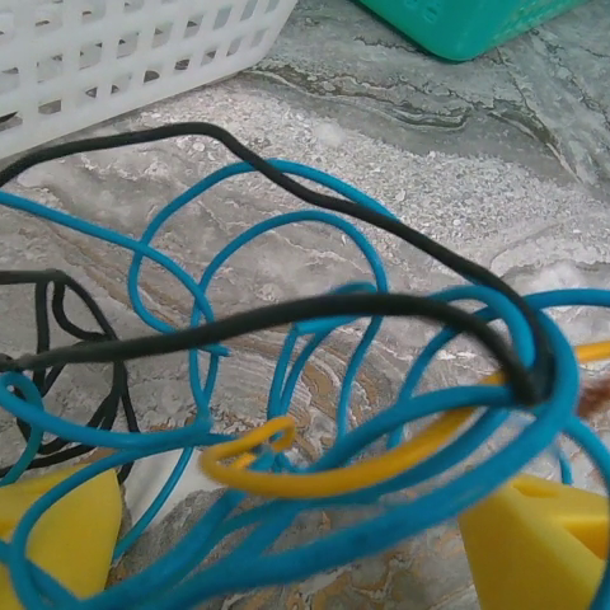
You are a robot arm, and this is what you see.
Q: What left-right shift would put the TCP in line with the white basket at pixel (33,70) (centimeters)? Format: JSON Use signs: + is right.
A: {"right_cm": -6}
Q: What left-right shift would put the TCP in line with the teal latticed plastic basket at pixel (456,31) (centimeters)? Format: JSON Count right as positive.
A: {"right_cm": 7}
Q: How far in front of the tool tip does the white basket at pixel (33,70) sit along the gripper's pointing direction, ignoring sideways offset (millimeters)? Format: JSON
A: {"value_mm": 53}
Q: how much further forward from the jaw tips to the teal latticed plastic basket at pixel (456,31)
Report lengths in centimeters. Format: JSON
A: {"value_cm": 16}
